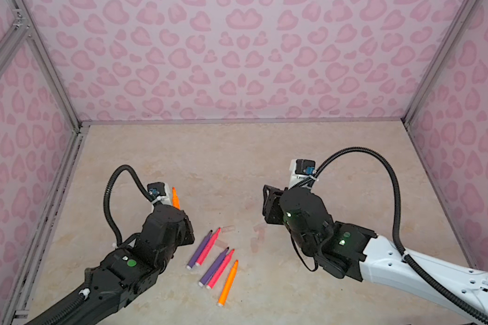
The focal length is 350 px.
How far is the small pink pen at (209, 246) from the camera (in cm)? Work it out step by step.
Actual size: about 11.6 cm
Edges: (197, 264), (221, 228)
Apparent size = sqrt((221 - 197)^2 + (264 - 228)^2) = 43 px
Distance = focal length * actual size / apparent size = 350 * 11.6 / 43 = 94.4 cm
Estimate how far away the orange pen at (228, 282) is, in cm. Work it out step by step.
Actual size: about 11.8 cm
Edges: (220, 305), (237, 259)
Apparent size = sqrt((237 - 220)^2 + (305 - 259)^2) = 49 px
Distance = focal length * actual size / apparent size = 350 * 11.8 / 49 = 84.3 cm
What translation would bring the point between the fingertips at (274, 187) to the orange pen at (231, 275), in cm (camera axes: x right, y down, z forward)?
-9.8, 23.0, 7.7
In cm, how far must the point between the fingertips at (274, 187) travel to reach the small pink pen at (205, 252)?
27.2
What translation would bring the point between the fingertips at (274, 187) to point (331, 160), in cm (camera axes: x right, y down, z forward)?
8.9, -6.6, -13.8
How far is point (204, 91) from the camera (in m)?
1.17
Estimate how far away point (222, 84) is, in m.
1.15
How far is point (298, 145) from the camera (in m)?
1.17
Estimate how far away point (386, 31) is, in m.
1.01
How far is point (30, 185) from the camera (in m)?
1.02
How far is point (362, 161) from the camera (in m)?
1.12
